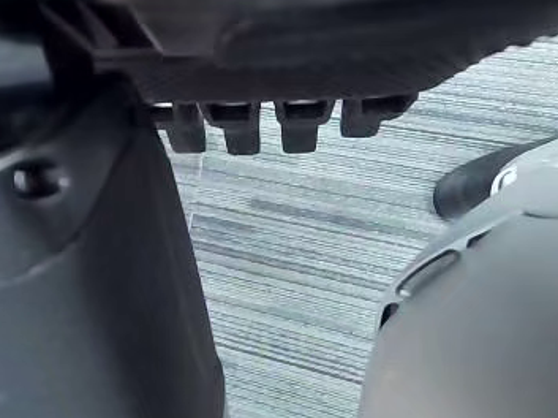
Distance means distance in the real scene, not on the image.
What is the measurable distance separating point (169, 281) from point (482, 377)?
0.07 metres

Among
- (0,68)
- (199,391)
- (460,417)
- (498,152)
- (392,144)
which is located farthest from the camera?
(392,144)

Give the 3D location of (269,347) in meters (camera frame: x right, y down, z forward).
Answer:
(-0.013, 0.179, 0.619)

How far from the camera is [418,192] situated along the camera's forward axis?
59.2 cm

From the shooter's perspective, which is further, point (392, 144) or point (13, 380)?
point (392, 144)

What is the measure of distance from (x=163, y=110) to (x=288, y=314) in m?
0.55

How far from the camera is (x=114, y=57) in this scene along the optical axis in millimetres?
61

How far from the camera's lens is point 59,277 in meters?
0.05

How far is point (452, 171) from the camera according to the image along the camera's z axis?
0.55 metres

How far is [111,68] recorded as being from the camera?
63mm

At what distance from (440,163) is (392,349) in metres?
0.48

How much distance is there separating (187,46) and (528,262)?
14.1cm

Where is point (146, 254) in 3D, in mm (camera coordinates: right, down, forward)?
(-17, 6, 59)

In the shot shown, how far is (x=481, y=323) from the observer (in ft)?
0.44

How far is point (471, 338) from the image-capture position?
12.4 centimetres

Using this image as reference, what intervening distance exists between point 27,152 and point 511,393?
84 mm

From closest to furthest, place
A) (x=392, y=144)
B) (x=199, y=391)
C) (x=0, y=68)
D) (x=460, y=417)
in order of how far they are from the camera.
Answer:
(x=0, y=68), (x=199, y=391), (x=460, y=417), (x=392, y=144)

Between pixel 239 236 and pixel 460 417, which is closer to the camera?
pixel 460 417

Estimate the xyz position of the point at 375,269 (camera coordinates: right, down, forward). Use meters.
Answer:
(0.118, 0.075, 0.599)

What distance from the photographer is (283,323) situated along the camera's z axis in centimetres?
61.7

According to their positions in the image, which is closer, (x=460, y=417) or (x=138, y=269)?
(x=138, y=269)

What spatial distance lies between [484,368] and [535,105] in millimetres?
564

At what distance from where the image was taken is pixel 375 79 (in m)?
0.07
